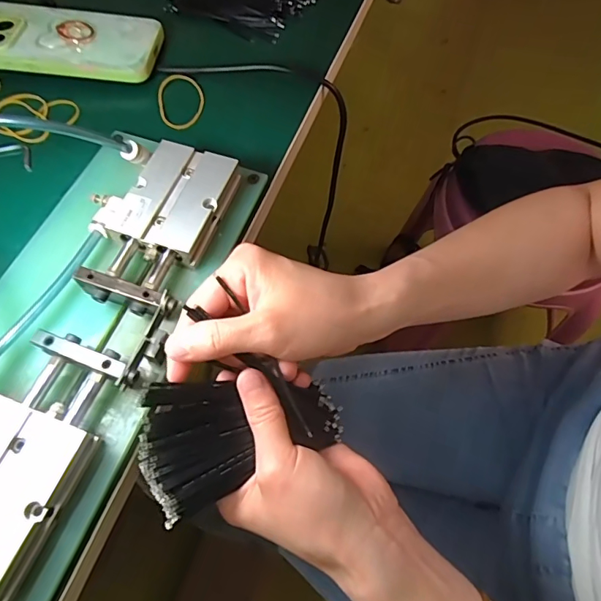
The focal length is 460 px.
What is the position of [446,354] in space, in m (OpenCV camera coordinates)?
(0.154, 0.057, 0.491)

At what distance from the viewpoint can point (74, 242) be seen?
280 millimetres

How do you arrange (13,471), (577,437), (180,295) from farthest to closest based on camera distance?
1. (577,437)
2. (180,295)
3. (13,471)

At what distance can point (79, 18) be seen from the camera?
37.1cm

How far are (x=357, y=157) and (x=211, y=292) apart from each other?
109.2 cm

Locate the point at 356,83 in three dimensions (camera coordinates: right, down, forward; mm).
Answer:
(159, -617, 1282)

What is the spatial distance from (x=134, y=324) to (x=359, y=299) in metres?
0.128

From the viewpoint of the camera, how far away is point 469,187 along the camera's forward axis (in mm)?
674

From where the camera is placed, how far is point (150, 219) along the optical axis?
0.276 metres

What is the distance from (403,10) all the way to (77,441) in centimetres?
155.9

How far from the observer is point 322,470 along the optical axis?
230 millimetres

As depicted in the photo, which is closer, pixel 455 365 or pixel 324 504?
pixel 324 504

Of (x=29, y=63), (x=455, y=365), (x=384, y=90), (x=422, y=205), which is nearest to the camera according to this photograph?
(x=29, y=63)

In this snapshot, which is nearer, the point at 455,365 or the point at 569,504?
the point at 569,504

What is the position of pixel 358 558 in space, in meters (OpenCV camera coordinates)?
(0.027, 0.118, 0.221)

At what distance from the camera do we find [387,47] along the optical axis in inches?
52.24

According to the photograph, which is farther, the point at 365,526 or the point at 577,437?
the point at 577,437

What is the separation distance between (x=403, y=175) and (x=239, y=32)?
0.942m

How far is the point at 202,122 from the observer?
35.0 cm

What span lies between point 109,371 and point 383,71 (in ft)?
4.409

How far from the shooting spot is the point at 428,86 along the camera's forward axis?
4.481 ft

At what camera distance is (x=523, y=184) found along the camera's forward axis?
65.1cm

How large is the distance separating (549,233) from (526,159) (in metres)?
0.421
